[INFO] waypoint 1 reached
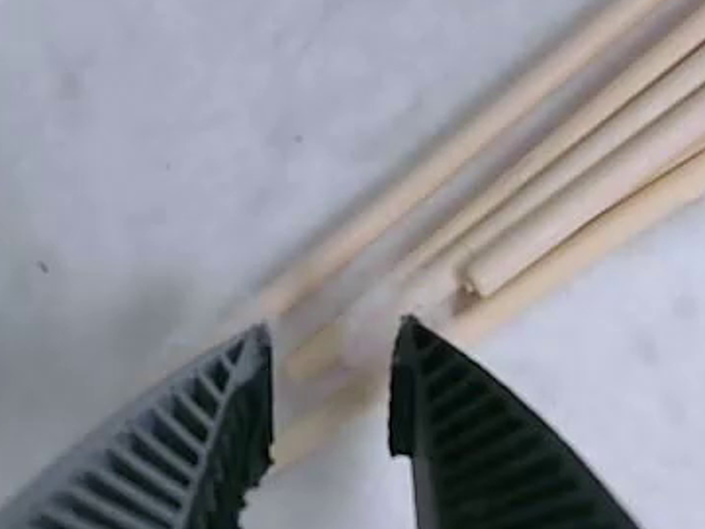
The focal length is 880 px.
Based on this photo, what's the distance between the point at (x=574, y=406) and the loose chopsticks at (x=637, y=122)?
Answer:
approx. 48 mm
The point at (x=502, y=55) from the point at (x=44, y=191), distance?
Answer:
approx. 86 mm
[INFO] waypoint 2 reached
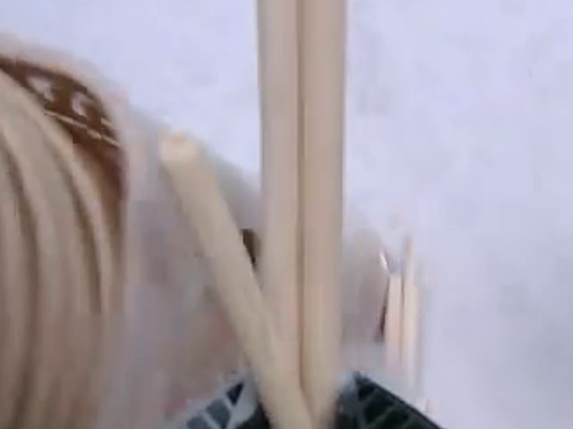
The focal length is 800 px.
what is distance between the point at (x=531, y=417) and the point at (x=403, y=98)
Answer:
approx. 111 mm
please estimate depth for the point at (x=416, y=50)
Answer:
approx. 270 mm
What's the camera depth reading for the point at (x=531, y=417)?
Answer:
approx. 240 mm
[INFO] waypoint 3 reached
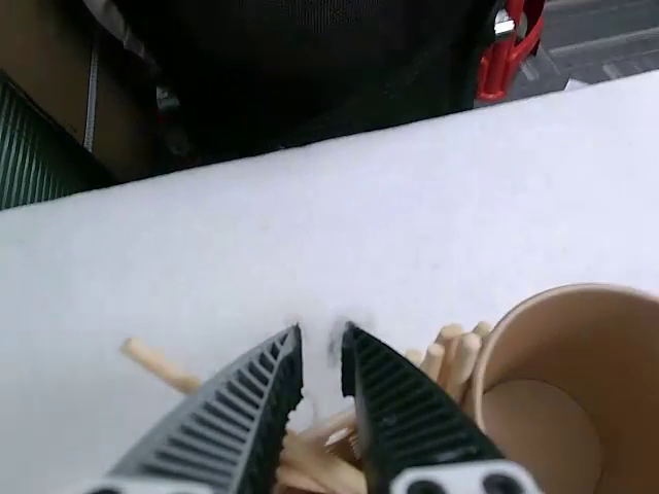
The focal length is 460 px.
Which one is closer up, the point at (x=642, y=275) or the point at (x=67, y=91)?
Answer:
the point at (x=642, y=275)
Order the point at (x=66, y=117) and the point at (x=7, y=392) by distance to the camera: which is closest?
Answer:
the point at (x=7, y=392)
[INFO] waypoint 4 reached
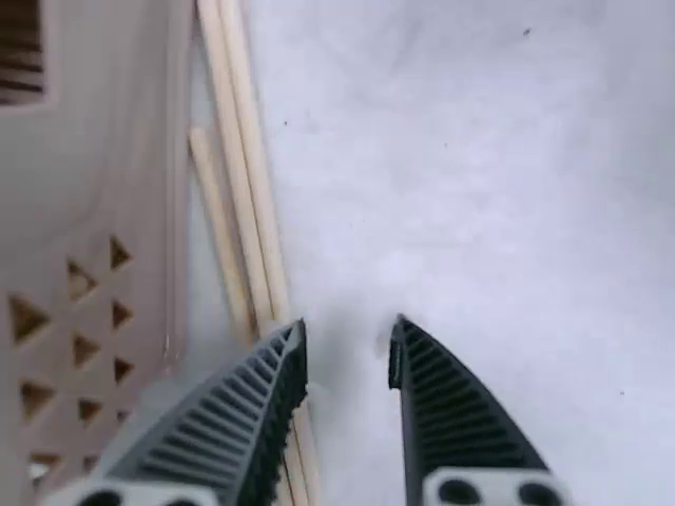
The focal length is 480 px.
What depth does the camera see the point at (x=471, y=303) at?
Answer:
approx. 154 mm
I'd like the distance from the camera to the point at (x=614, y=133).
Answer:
approx. 136 mm
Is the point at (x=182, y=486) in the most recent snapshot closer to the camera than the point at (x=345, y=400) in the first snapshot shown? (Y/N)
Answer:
Y
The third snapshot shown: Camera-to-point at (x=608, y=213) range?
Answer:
approx. 359 mm
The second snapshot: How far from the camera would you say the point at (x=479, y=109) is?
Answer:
approx. 259 mm
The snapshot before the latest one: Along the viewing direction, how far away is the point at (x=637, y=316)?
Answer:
approx. 143 mm
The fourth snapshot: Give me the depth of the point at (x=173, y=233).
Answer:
approx. 152 mm
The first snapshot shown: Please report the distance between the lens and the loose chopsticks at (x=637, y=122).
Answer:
approx. 148 mm
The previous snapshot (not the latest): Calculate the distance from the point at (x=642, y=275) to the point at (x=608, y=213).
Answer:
approx. 54 mm
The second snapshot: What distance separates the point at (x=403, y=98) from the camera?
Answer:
approx. 269 mm
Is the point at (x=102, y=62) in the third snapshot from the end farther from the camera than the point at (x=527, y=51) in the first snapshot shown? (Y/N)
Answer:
Y
